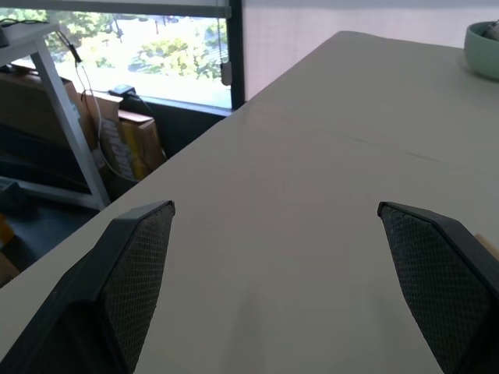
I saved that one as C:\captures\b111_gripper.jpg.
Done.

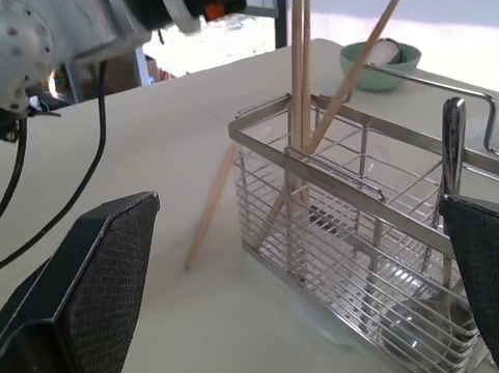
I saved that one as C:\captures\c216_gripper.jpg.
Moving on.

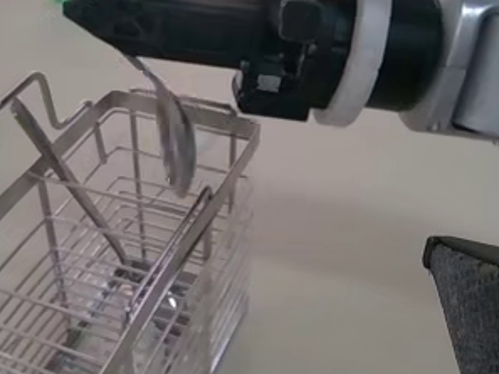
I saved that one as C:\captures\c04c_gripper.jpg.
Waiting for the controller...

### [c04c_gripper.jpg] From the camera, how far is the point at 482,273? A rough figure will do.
About 4 inches.

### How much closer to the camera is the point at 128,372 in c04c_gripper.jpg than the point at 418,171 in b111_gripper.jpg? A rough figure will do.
3 inches.

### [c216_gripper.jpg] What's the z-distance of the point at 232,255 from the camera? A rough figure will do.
About 15 inches.

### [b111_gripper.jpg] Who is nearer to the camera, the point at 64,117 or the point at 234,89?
The point at 64,117.

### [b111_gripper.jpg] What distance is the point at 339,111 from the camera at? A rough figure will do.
About 15 inches.

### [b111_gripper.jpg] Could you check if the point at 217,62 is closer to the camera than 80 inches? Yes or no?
Yes.

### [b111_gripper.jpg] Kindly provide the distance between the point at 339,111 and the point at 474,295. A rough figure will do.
About 14 inches.

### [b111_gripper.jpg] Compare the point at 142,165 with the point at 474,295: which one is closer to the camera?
The point at 474,295.

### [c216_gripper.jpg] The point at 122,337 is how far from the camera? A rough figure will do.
About 3 inches.

